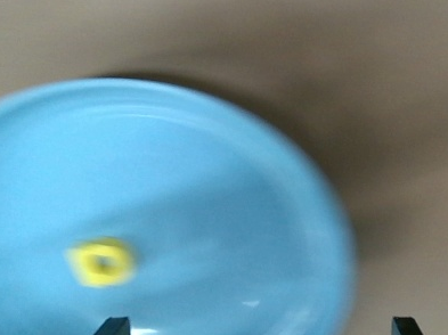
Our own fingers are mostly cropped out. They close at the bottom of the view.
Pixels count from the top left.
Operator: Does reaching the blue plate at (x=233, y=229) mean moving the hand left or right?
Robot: Left.
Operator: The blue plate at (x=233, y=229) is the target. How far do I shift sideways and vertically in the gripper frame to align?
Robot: It's 18 millimetres left and 24 millimetres up in the gripper's frame.
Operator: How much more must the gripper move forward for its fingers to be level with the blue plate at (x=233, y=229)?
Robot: The blue plate at (x=233, y=229) is 54 millimetres ahead.
